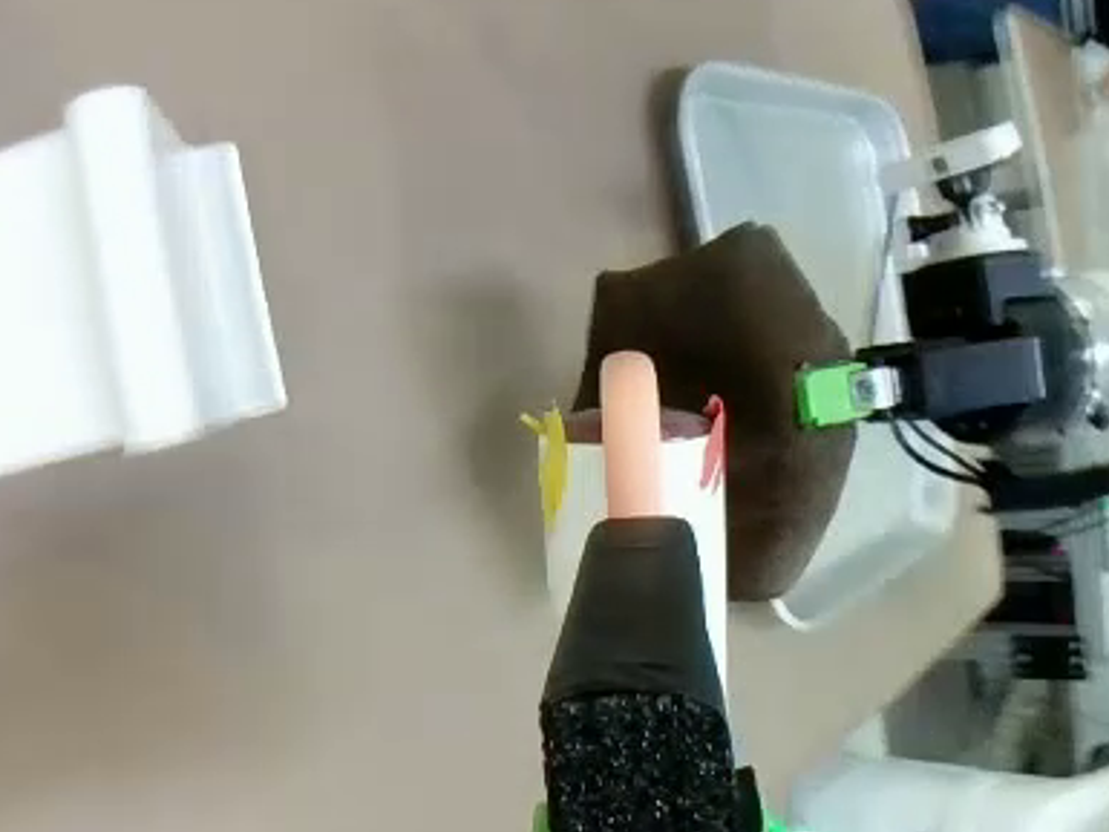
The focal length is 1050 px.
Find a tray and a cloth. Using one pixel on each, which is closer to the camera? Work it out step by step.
Tray: at (782, 151), depth ≈ 69.0 cm
Cloth: at (724, 315), depth ≈ 40.9 cm
Compare the depths: 40.9 < 69.0
Closer to the camera: cloth
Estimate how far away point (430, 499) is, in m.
0.47
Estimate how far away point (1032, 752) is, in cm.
252.1
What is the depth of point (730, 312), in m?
0.41
